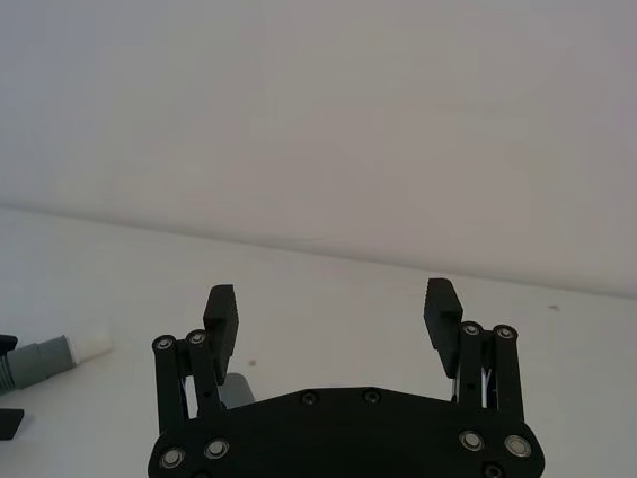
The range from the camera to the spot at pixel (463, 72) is thirty-seven centimetres.
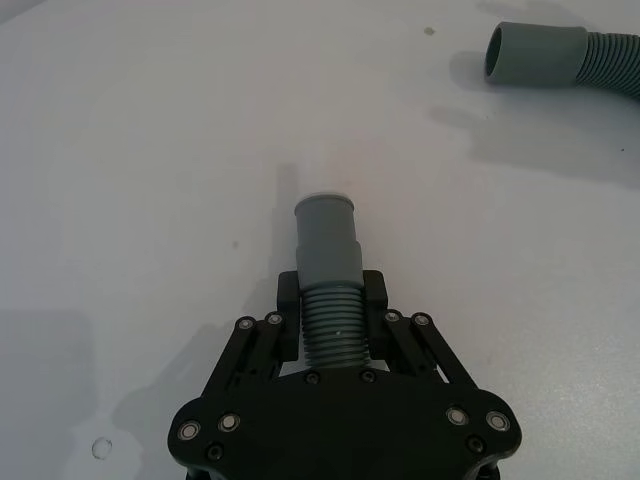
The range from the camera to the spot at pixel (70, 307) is eighteen centimetres.
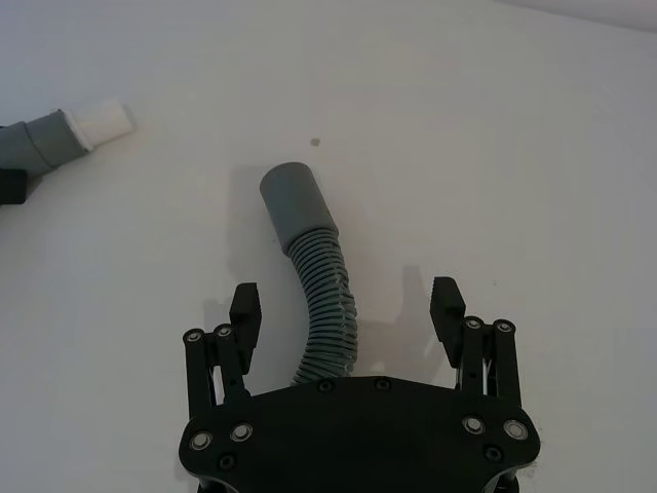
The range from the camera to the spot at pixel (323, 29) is twenty-five centimetres.
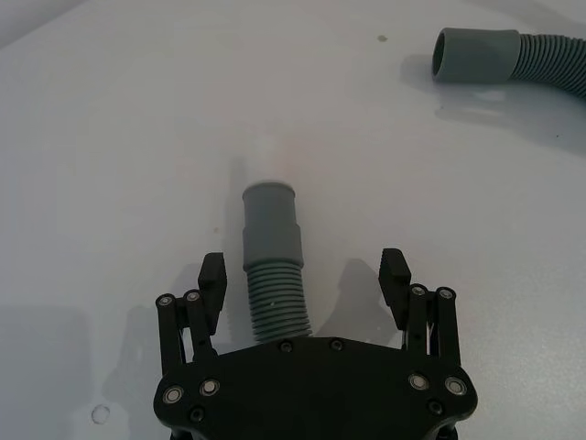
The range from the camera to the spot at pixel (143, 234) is twenty centimetres.
